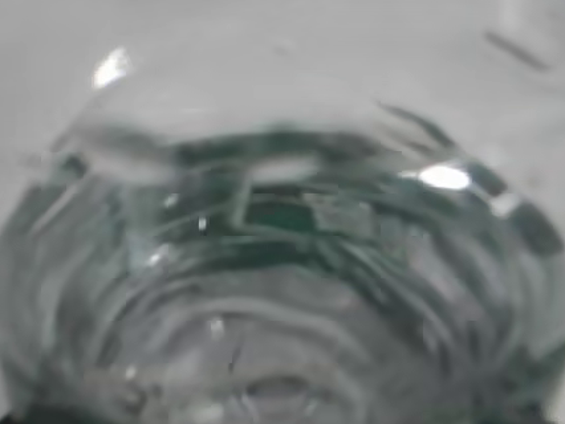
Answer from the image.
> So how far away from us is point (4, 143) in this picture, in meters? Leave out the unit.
0.282
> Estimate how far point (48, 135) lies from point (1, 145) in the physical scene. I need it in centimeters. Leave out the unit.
2.0
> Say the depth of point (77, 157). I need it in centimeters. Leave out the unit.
27.4
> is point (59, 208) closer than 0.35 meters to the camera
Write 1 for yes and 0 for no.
1
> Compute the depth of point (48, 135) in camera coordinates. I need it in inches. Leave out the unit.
11.5
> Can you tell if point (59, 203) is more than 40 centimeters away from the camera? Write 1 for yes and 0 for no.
0
